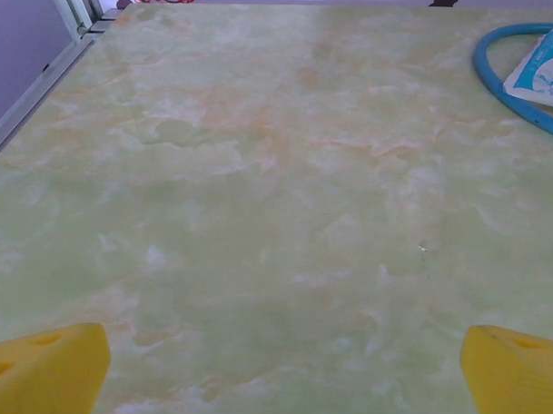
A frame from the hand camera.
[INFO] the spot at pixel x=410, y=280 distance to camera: 17.1 cm.
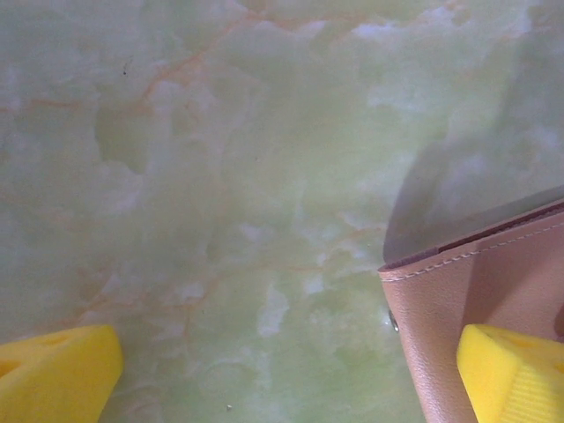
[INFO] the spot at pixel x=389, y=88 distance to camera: 10.9 cm.
